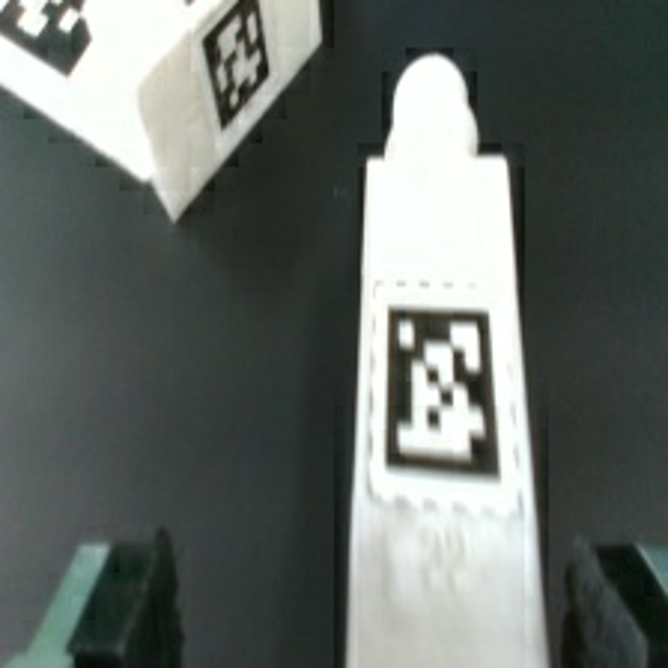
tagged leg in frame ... Yes
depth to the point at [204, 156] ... 5.8 inches
